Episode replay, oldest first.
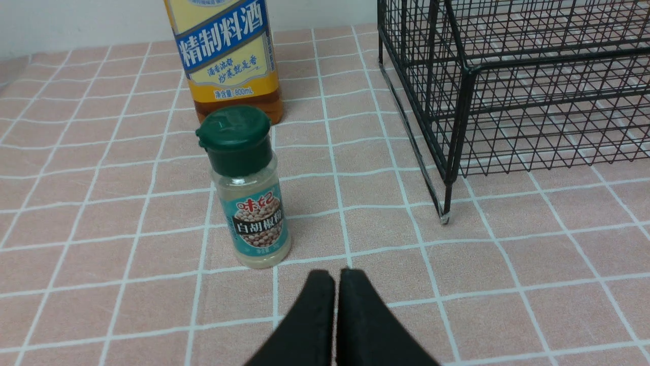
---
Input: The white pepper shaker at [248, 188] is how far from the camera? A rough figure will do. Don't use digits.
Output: two hundred fifty-three millimetres
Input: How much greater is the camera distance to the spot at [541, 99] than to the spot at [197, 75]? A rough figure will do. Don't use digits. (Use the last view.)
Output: fifty-six millimetres
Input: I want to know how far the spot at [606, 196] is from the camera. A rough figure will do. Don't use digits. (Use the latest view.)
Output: three hundred twenty-eight millimetres
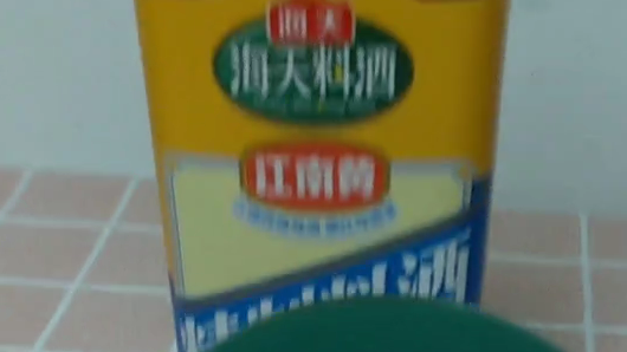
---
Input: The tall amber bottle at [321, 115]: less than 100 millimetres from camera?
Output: no
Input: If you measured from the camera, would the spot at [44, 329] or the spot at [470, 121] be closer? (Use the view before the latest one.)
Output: the spot at [44, 329]
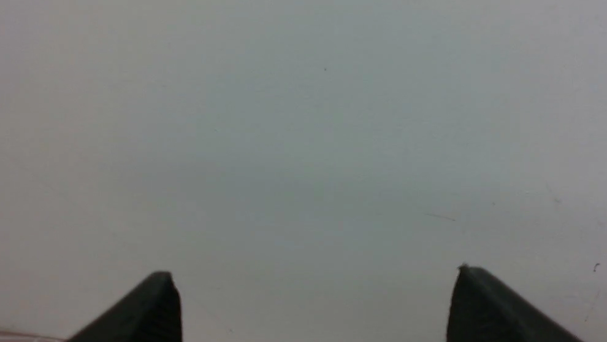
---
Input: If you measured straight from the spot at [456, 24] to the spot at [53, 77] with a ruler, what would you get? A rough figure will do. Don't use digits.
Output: one hundred ninety millimetres
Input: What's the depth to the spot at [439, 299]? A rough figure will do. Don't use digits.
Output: three hundred seven millimetres
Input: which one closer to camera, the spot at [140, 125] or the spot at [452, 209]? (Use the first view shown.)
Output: the spot at [452, 209]
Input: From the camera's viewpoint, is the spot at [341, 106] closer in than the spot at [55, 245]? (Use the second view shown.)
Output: yes
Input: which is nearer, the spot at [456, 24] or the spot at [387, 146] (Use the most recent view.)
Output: the spot at [456, 24]
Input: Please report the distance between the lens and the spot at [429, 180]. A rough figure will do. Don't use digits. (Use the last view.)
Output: two hundred sixty-two millimetres
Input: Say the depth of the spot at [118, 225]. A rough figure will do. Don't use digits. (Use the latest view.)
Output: three hundred twenty-seven millimetres
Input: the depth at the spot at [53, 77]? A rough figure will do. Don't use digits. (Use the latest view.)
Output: two hundred seventy-two millimetres
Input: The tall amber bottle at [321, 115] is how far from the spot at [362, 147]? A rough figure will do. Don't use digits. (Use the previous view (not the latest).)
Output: eleven millimetres
